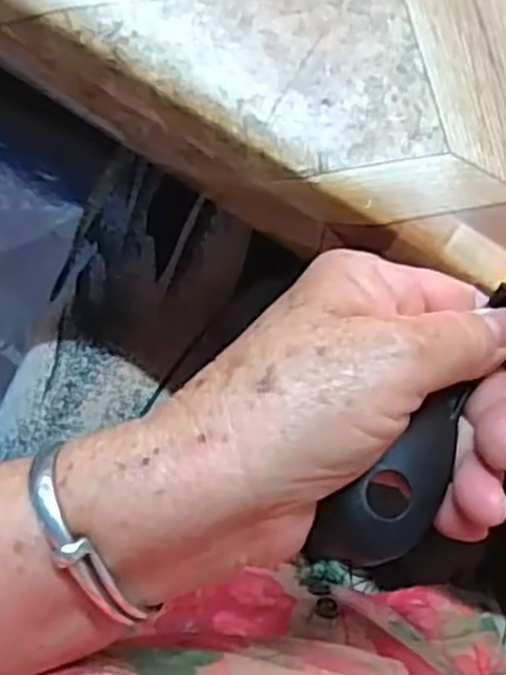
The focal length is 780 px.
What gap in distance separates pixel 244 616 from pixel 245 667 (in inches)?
2.64

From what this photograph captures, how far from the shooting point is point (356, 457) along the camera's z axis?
0.203 m

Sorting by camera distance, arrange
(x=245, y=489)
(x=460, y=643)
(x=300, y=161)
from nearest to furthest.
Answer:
(x=245, y=489), (x=300, y=161), (x=460, y=643)

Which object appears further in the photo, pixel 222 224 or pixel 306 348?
pixel 222 224

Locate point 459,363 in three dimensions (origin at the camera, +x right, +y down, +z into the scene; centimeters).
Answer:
(5.9, 0.8, 21.9)

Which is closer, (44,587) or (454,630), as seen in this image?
(44,587)

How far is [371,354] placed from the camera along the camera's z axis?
0.204m

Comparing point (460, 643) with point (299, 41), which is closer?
point (299, 41)

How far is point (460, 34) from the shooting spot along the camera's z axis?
0.873 ft

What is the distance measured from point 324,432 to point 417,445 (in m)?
0.050

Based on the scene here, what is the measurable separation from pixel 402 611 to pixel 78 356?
8.55 inches

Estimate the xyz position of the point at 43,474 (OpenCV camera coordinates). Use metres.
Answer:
(-0.055, 0.037, 0.210)

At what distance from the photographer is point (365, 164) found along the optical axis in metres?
0.258

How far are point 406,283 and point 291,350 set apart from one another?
0.051m

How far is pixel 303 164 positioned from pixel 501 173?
0.065 metres

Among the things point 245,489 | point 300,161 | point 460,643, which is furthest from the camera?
point 460,643

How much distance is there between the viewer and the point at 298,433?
0.646 ft

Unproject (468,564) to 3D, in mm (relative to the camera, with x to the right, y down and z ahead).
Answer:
(123, 129, 430)

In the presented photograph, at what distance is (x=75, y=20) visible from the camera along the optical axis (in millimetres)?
263

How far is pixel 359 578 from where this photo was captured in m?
0.446

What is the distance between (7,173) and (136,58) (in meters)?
0.324

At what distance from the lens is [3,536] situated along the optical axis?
0.203 m

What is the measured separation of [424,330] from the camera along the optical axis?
214mm
